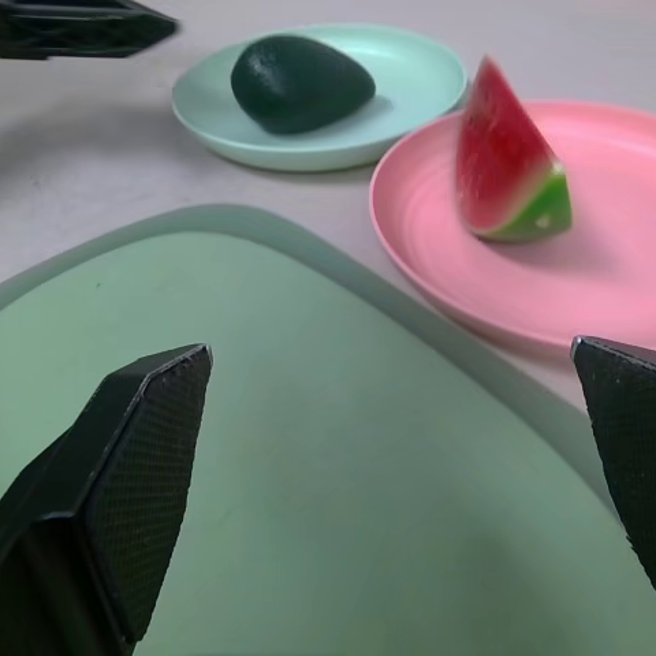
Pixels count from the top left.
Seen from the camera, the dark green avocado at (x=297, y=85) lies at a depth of 32.3 cm.
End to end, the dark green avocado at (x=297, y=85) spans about 9.2 cm.
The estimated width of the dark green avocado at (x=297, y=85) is 5.5 cm.
